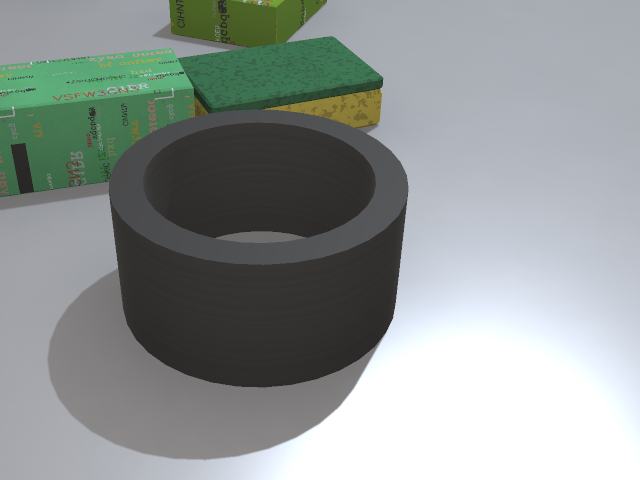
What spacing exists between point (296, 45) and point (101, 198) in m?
0.136

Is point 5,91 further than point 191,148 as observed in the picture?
Yes

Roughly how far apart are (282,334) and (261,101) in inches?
6.03

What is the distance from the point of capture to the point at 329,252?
247 mm

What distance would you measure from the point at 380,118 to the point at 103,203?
14.6cm

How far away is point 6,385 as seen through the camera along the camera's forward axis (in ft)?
0.871

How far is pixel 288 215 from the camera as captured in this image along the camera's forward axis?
1.096 ft

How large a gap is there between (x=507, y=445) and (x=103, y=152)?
20.3cm

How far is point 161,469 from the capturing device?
0.791ft

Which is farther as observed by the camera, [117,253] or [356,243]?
[117,253]

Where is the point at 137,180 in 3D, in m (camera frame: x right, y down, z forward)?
(-0.059, -0.019, 0.276)

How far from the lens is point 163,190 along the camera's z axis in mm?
301

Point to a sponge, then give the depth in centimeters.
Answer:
(288, 81), 39.5 centimeters

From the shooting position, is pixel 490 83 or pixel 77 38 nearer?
pixel 490 83

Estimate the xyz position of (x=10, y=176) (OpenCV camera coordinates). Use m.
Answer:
(-0.126, -0.026, 0.348)

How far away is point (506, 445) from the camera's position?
0.253 m

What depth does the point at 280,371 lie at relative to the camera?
0.266 m

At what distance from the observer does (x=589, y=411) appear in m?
0.266
